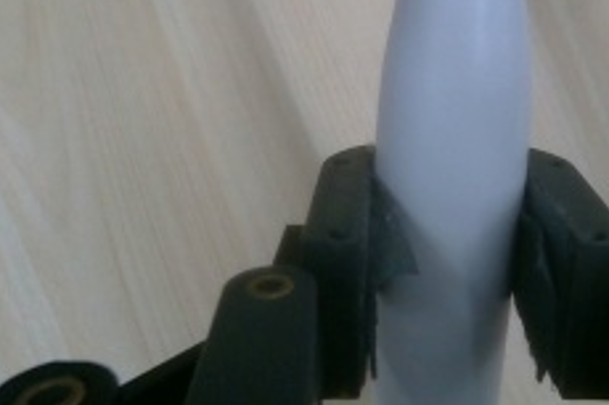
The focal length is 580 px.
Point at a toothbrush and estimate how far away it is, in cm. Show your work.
Location: (454, 109)
Endpoints: (377, 152), (525, 154)
Apparent size = √((525 - 377)² + (154 - 152)²) = 148 px
Actual size ≈ 2.2 cm
Depth = focal length × actual size / apparent size = 580 × 2.2 / 148 = 8.6 cm
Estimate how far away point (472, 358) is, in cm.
9.4
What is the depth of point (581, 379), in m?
0.076
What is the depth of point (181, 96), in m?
0.183
